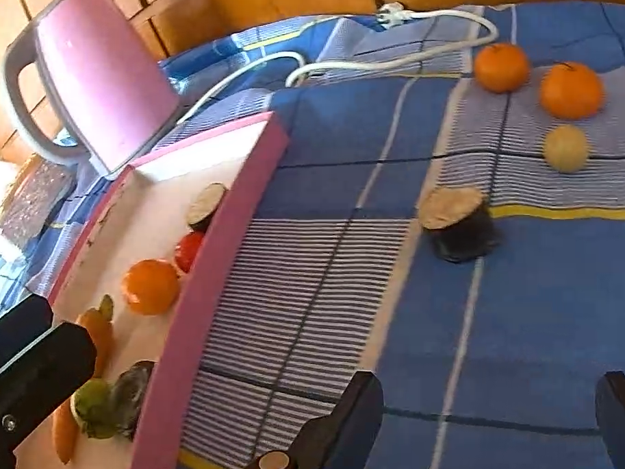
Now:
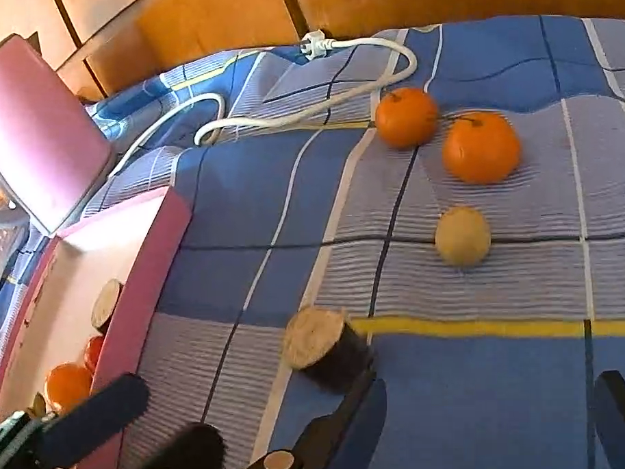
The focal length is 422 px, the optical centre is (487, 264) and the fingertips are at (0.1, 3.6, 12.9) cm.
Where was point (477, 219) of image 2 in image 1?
[579, 136]
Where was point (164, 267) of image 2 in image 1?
[264, 180]
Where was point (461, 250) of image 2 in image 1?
[567, 158]
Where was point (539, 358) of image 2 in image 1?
out of view
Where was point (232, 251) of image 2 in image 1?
[337, 167]
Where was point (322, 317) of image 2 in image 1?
[458, 194]
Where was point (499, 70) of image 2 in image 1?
[572, 41]
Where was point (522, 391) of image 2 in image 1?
out of view
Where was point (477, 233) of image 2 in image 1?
[579, 146]
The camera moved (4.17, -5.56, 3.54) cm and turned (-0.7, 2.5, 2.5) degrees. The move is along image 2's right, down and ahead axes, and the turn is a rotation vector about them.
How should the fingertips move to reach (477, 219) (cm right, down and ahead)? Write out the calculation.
Same point in image 1: (579, 136)
Lens distortion: too large to triangulate
Estimated depth ≈ 18.3 cm
Right of the camera = (x − centre x) × depth / focal length = (477 − 487) × 18.3 / 422 = -0.4 cm
Down from the camera = (y − centre y) × depth / focal length = (219 − 264) × 18.3 / 422 = -2.0 cm
Offset = (right, down, depth) − fingertips = (-0.4, -2.0, 18.3) − (0.1, 3.6, 12.9) = (-0.5, -5.6, 5.4) cm
Is that point where the fingertips would close? no
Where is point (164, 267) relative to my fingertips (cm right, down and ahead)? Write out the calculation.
Same point in image 1: (264, 180)
Lens distortion: too large to triangulate
Estimated depth ≈ 21.3 cm
Right of the camera ≈ -20.8 cm
Down from the camera ≈ 0.2 cm
Offset = (right, down, depth) − fingertips = (-20.8, 0.2, 21.3) − (0.1, 3.6, 12.9) = (-20.9, -3.4, 8.4) cm
Is that point where the fingertips would close? no
